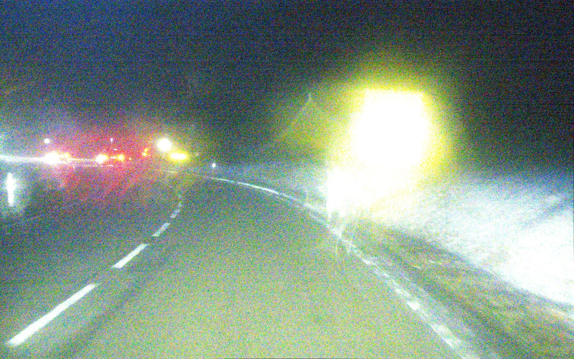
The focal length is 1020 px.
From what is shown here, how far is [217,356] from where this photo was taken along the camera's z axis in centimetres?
800

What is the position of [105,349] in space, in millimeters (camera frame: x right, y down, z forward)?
(-1453, 1394, 8282)

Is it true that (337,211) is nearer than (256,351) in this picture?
No

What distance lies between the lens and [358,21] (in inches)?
1055

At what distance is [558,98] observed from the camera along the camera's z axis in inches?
1019

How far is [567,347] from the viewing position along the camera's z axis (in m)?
7.78

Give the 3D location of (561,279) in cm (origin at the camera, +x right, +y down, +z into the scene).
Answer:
(305, 114, 1128)

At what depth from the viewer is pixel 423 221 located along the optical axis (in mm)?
22317

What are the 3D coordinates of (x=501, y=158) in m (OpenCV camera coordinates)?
(5.58, -0.45, 26.46)

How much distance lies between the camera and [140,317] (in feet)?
32.9

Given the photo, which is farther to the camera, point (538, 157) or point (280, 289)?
point (538, 157)

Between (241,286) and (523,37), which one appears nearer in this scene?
(241,286)

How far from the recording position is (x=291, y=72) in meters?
26.9

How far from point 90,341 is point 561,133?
1803cm

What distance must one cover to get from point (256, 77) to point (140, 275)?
46.5 ft

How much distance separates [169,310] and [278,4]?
17326 millimetres

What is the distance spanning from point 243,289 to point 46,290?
89.6 inches

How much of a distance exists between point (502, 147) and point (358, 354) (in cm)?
1912

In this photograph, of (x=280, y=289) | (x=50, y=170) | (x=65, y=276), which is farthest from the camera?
(x=50, y=170)

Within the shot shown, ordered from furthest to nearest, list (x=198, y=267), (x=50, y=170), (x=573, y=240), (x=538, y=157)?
(x=50, y=170) > (x=538, y=157) > (x=198, y=267) > (x=573, y=240)

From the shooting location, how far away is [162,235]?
20.4 m

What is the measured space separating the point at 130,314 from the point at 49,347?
190 centimetres

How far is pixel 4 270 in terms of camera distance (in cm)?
1409
